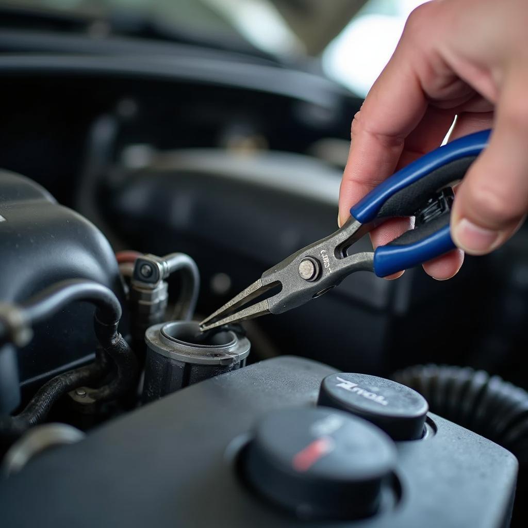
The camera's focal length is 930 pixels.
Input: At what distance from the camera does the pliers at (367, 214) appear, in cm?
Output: It's 33.9 cm away.
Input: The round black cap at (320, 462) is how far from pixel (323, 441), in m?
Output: Best guess: 0.008 m.
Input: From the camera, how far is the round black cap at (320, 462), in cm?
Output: I'd say 25.8 cm.
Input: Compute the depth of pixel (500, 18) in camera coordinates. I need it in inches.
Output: Estimated at 11.7 in.
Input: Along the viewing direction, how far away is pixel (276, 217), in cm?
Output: It's about 48.3 cm away.
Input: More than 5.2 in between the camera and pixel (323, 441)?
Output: yes
